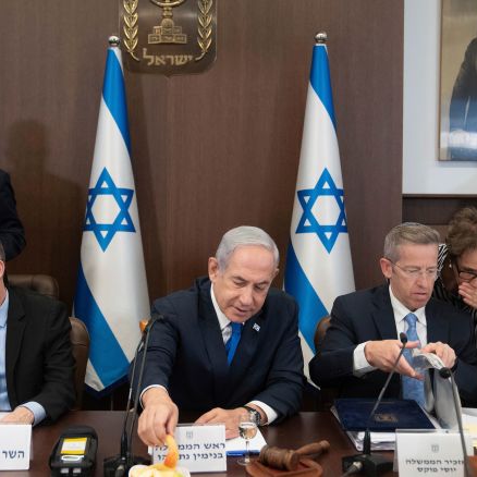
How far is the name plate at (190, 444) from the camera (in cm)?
180.7
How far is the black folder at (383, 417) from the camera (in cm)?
212.7
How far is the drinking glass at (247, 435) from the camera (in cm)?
188.2
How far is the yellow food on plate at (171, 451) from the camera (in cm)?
158.4
